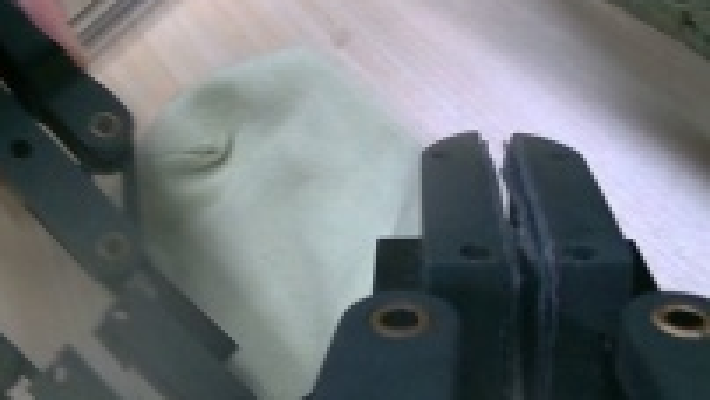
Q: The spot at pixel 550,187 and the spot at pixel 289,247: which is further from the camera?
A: spot at pixel 289,247
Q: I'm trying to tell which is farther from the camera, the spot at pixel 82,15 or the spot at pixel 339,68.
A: spot at pixel 82,15
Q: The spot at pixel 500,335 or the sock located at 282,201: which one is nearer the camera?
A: spot at pixel 500,335
